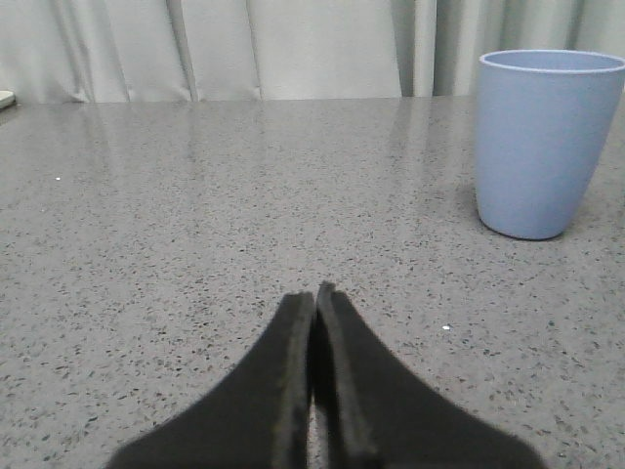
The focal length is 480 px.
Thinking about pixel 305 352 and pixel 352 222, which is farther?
pixel 352 222

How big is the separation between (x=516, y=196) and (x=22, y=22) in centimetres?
64.4

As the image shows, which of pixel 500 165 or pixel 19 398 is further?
pixel 500 165

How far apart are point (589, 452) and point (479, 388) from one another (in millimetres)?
42

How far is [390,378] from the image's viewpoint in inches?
3.06

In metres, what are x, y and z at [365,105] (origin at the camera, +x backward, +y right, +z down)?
(-0.630, 0.069, -0.142)

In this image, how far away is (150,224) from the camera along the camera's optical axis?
0.333 metres

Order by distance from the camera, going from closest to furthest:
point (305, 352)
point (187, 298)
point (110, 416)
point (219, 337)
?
point (305, 352)
point (110, 416)
point (219, 337)
point (187, 298)

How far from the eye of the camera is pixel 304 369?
8.7cm

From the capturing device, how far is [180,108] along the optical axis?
0.629 meters

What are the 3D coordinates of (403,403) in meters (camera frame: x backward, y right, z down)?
(-0.070, 0.013, 0.028)

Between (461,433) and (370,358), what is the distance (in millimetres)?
25

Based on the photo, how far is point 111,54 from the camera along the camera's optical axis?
2.103ft

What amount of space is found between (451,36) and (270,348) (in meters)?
0.653

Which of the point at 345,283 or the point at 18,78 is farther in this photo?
the point at 18,78

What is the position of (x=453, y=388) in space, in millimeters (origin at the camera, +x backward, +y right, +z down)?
(-195, 57, 71)

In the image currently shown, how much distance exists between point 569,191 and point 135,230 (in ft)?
0.900

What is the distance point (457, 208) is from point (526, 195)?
2.55 inches

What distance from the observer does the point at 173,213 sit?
13.71 inches

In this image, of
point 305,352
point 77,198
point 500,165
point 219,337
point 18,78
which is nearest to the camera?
point 305,352

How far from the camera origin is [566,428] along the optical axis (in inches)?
6.94

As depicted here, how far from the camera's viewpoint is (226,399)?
0.233ft

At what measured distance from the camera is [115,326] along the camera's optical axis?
234 millimetres
